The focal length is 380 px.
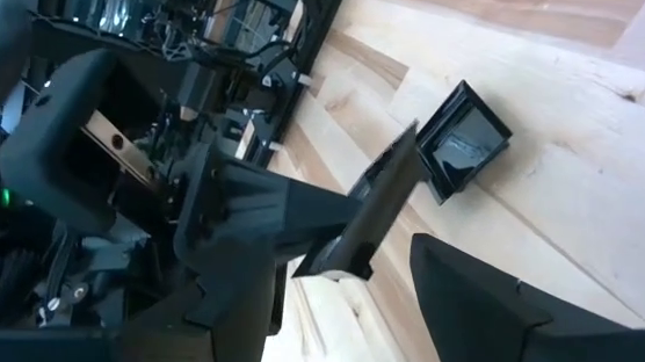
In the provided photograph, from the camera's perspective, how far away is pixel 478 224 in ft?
0.77

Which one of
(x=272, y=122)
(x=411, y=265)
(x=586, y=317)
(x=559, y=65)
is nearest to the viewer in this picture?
(x=586, y=317)

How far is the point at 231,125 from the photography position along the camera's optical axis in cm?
242.2

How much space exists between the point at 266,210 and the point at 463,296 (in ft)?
0.34

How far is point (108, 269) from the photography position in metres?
0.17

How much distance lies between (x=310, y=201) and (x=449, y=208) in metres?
0.13

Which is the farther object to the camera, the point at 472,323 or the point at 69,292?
the point at 69,292

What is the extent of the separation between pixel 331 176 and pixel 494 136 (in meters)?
0.20

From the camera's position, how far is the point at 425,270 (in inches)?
3.78

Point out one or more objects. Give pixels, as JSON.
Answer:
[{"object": "held plate", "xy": [384, 202]}]

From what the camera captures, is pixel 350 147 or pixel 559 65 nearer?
pixel 559 65

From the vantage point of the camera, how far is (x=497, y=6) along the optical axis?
26.4 centimetres

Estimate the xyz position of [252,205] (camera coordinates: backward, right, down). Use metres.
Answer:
(-0.166, -0.031, 0.011)

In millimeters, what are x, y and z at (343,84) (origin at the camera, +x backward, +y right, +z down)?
(-434, 24, -111)

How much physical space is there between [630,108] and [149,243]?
0.24m

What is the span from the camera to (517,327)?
2.39 inches

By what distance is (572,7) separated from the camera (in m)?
0.22

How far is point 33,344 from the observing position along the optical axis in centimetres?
3.4
